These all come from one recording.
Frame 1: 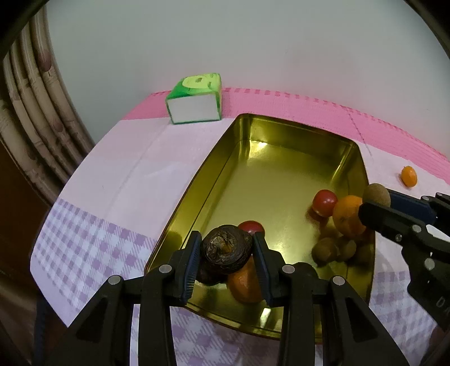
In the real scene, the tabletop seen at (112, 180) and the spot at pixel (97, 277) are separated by six inches, point to point.
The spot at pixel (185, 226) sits six inches from the camera.
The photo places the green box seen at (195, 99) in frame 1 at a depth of eleven inches.
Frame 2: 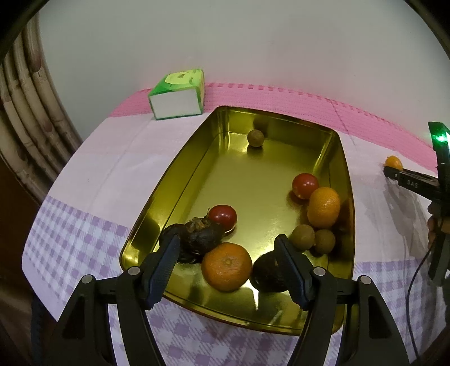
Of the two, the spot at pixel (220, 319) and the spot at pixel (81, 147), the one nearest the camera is the spot at pixel (220, 319).
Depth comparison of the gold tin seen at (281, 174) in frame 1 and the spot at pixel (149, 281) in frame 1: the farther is the gold tin seen at (281, 174) in frame 1.
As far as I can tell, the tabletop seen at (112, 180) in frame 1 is nine inches from the camera.
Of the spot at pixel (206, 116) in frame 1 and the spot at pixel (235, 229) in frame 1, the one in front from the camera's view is the spot at pixel (235, 229) in frame 1.
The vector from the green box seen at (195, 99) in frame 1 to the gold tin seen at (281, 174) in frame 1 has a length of eight inches.
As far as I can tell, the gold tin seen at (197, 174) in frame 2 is eight inches from the camera.
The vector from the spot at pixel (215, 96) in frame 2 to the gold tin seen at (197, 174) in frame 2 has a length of ten inches.
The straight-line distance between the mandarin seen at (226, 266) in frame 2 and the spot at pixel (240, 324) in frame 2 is two inches.
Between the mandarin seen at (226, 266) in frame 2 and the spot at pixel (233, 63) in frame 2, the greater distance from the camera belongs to the spot at pixel (233, 63) in frame 2.
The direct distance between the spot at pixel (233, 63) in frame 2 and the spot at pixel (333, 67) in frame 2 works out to ten inches.
